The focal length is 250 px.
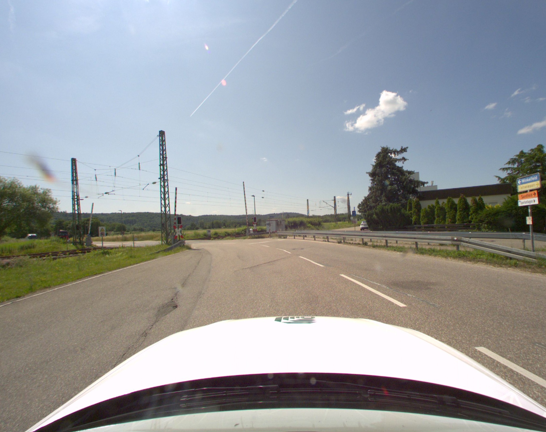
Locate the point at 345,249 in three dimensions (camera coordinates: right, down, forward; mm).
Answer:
(4130, 1854, 13487)

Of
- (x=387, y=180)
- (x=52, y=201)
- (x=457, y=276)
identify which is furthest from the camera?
(x=52, y=201)

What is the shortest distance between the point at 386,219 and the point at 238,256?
18.2 metres

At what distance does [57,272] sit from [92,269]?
4.87 ft

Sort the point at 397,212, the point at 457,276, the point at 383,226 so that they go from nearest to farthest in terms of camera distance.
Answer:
the point at 457,276
the point at 397,212
the point at 383,226

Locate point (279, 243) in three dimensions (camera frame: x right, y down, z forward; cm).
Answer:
(59, 220, 1971)

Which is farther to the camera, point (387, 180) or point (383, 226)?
point (387, 180)

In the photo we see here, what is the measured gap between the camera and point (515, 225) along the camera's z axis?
15938 millimetres

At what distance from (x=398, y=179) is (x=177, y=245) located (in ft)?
79.5

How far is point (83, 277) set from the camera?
369 inches

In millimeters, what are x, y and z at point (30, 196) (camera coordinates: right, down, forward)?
(-42797, -3289, 47629)

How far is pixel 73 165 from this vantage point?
1331 inches

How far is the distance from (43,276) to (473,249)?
1644 cm

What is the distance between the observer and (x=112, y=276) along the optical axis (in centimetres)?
918

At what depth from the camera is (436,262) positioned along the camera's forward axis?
8321 millimetres

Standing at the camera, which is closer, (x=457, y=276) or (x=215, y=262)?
(x=457, y=276)

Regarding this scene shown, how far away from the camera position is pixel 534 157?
30506 millimetres

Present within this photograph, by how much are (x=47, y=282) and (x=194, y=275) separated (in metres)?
4.55

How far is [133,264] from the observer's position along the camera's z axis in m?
12.4

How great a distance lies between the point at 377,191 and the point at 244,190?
1669cm

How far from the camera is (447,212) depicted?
20375mm

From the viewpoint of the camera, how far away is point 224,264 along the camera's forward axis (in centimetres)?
1020

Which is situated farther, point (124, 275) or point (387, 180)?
point (387, 180)
